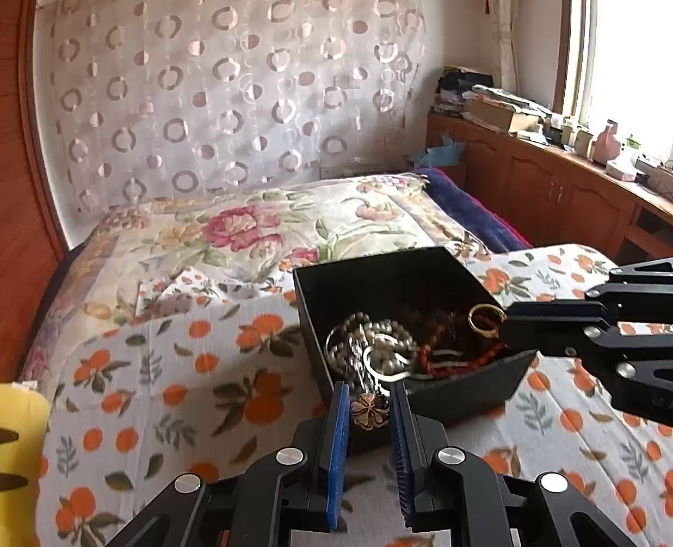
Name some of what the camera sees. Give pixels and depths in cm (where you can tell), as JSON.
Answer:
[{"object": "gold flower pendant", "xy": [369, 410]}, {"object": "ring", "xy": [487, 320]}, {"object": "floral quilt", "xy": [261, 232], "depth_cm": 101.6}, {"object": "black open box", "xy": [452, 401], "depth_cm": 17.1}, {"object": "orange-print spread", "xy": [180, 406], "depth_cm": 21.0}, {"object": "cluttered wooden cabinet", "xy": [560, 177], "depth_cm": 120.6}]

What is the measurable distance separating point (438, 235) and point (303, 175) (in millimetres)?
1297

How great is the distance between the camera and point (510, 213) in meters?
1.56

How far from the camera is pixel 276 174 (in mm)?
1998

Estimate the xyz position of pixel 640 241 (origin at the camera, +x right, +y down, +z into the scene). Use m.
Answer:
(1.129, -0.161, 0.873)

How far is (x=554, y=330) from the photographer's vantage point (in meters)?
0.13

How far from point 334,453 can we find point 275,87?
200.9 cm

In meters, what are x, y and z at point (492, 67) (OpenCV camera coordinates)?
(0.953, -1.371, 1.701)

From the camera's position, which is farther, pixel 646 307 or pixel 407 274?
pixel 407 274

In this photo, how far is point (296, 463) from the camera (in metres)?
0.07

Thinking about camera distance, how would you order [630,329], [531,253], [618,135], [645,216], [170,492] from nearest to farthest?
[170,492] → [630,329] → [531,253] → [645,216] → [618,135]

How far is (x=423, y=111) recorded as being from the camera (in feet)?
6.64

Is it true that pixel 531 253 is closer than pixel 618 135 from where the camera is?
Yes

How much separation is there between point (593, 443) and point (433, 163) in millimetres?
1789

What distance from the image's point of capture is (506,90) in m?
1.67

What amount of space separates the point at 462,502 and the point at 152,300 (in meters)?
0.83

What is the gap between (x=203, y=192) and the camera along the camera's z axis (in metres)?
1.89

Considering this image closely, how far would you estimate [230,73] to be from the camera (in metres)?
1.57
